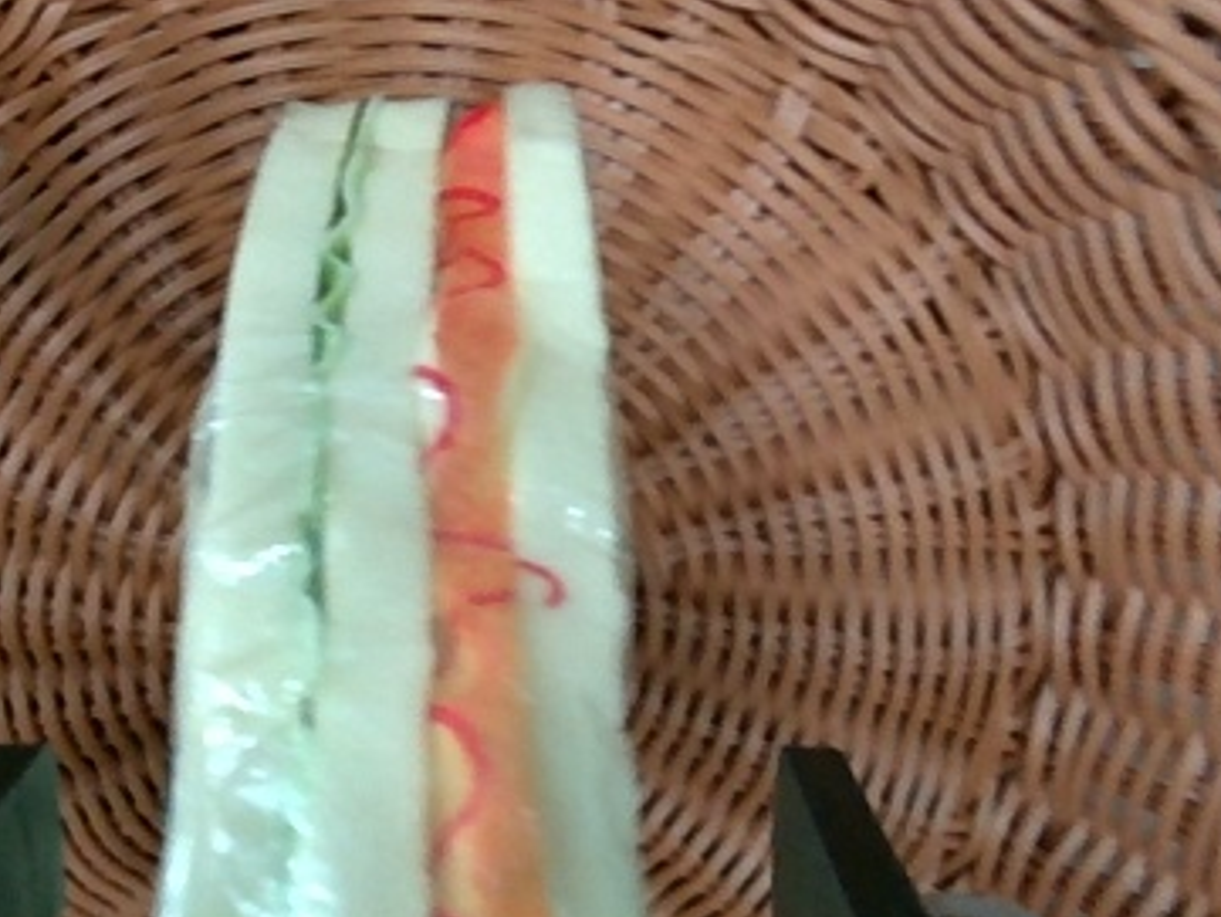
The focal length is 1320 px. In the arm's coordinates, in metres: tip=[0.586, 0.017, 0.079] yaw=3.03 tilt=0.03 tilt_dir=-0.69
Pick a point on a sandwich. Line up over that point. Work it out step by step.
Sandwich: at (414, 644)
Going straight down, the gripper lands at: (426, 776)
Error right in the image: about 0.001 m
Error up in the image: about 0.023 m
Image right, in the arm's axes = (cos(yaw), sin(yaw)) = (cos(3.03), sin(3.03)) = (-0.994, 0.111)
Image up, in the arm's axes = (-sin(yaw), cos(yaw)) = (-0.111, -0.994)
Move = error right * image right + error up * image up = 0.001 * (-0.994, 0.111) + 0.023 * (-0.111, -0.994) = (-0.004, -0.023) m
Target = tip + move = (0.586, 0.017) + (-0.004, -0.023) = (0.582, -0.006) m
Distance to move = sqrt((-0.004)^2 + (-0.023)^2) = 0.023 m
Lined up before moving (within 0.02 m)? 0.023 >= 0.02, so no
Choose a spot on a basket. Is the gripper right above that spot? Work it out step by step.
Basket: at (1056, 275)
Going straight down, the gripper lands at: (426, 776)
Error right in the image: about 0.097 m
Error up in the image: about 0.056 m
Image right, in the arm's axes = (cos(yaw), sin(yaw)) = (cos(3.03), sin(3.03)) = (-0.994, 0.111)
Image up, in the arm's axes = (-sin(yaw), cos(yaw)) = (-0.111, -0.994)
Move = error right * image right + error up * image up = 0.097 * (-0.994, 0.111) + 0.056 * (-0.111, -0.994) = (-0.103, -0.045) m
Target = tip + move = (0.586, 0.017) + (-0.103, -0.045) = (0.483, -0.028) m
Distance to move = sqrt((-0.103)^2 + (-0.045)^2) = 0.112 m
Lined up (within 0.02 m)? 0.112 >= 0.02, so no
